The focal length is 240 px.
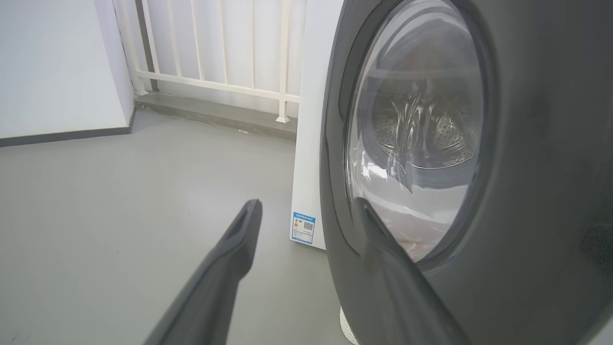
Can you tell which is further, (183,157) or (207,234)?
(183,157)

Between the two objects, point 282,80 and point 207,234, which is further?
point 282,80

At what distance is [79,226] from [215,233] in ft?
1.392

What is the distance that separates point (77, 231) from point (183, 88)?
1.091 meters

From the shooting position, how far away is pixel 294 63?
45.14 inches

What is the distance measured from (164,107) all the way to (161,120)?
0.085 meters

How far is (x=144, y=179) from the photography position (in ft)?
3.030

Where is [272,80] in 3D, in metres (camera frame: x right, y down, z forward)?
(-0.184, -0.467, 1.249)

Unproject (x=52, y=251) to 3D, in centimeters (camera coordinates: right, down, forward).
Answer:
(-71.2, 23.4, 61.3)

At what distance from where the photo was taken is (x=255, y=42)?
116.1 cm

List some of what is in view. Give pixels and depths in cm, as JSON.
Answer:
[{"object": "white wall", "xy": [57, 62], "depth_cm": 103.9}, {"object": "white barred railing", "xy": [224, 51], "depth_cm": 123.4}, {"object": "dark skirting strip", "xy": [62, 137], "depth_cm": 116.5}, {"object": "low grey ledge", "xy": [210, 115], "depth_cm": 138.2}]

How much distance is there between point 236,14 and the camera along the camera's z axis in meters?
1.121

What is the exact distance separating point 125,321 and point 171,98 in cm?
141.3

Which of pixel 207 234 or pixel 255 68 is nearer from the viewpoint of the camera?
pixel 207 234

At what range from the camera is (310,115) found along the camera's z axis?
513mm

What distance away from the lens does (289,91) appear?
123.8cm

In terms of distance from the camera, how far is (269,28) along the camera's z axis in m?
1.106

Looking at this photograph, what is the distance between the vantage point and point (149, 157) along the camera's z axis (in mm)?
1070
